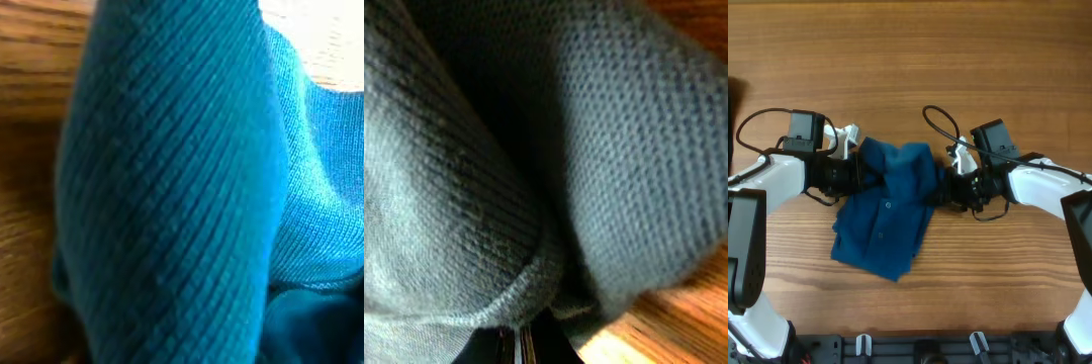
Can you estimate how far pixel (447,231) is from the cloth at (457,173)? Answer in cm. about 1.3 cm
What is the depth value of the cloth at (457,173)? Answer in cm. about 7.3 cm
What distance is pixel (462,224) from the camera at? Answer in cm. about 7.3 cm
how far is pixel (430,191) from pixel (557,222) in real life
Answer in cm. about 3.1 cm
